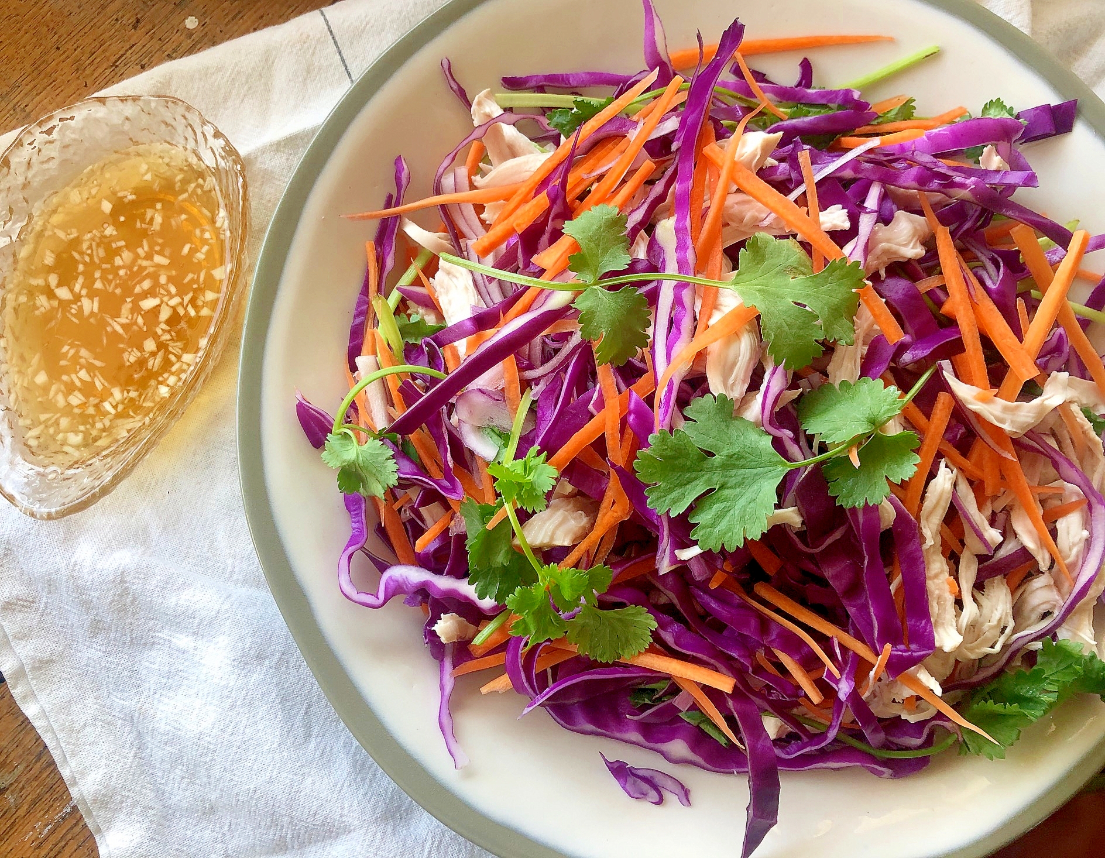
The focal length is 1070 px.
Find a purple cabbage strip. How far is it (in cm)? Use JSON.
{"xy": [384, 261], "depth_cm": 32.4}
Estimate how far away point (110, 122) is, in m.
0.368
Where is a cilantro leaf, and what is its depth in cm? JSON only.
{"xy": [715, 476], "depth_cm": 26.3}
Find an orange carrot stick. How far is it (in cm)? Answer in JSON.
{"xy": [770, 47], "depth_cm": 32.1}
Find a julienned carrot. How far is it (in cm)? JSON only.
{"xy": [861, 652], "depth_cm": 28.1}
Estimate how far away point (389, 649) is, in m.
0.314
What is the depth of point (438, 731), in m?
0.307
